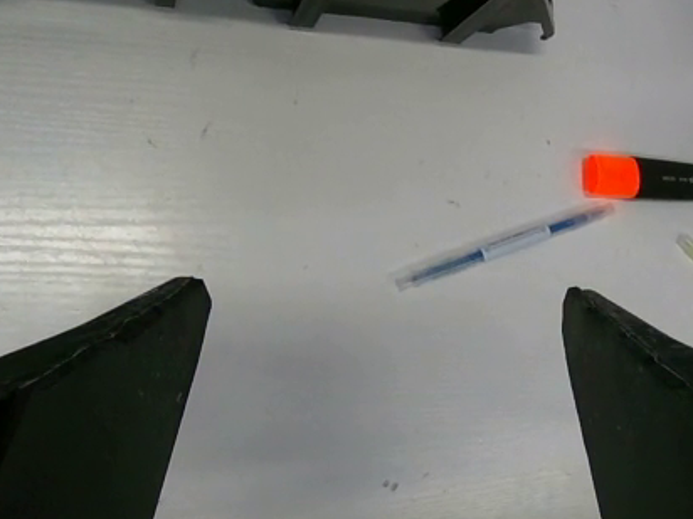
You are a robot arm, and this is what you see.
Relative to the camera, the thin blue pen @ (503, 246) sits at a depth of 388 millimetres.
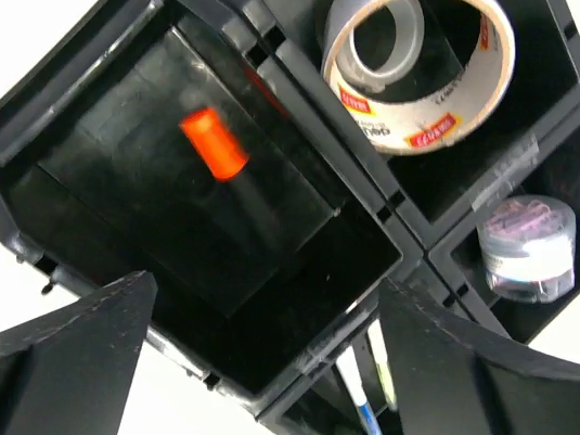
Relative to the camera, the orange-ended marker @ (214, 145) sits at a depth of 223 millimetres.
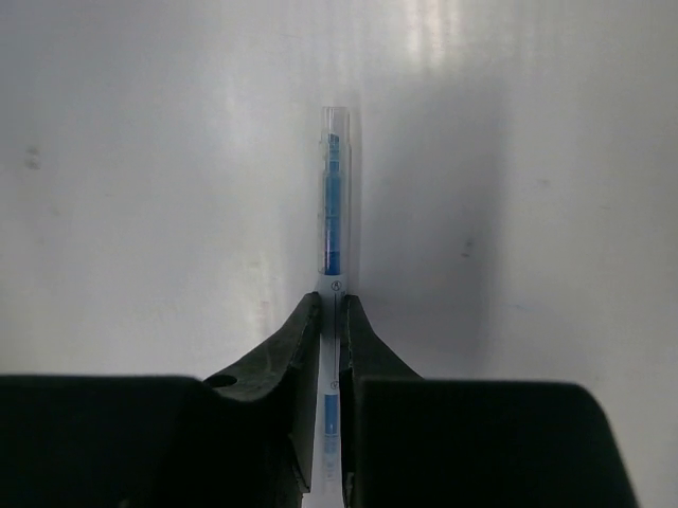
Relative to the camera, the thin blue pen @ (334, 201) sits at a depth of 138 millimetres.
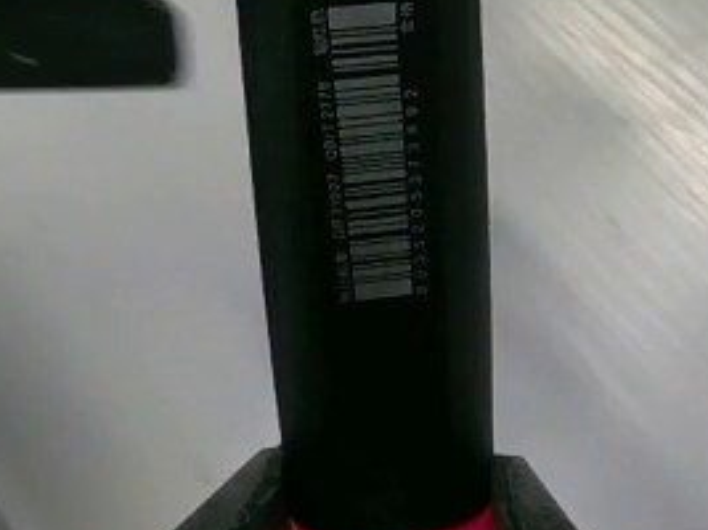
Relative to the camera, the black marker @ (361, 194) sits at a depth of 117 millimetres.
